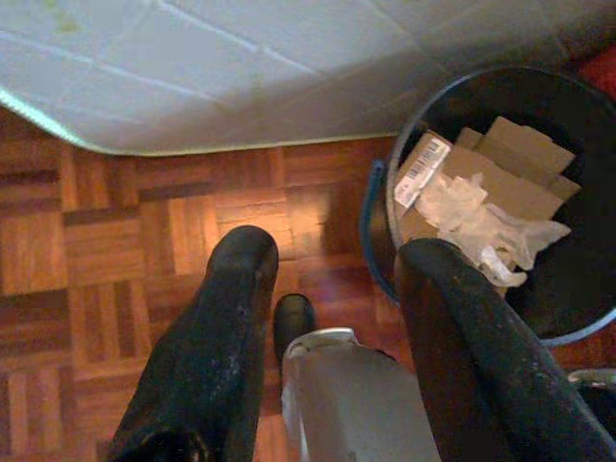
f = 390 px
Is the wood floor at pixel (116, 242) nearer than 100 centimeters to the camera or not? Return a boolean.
True
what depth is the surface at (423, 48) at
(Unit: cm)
38
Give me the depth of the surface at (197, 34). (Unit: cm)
32
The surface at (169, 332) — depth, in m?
0.07
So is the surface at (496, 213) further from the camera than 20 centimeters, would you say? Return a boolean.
True
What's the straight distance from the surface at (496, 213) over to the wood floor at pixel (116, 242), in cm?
56
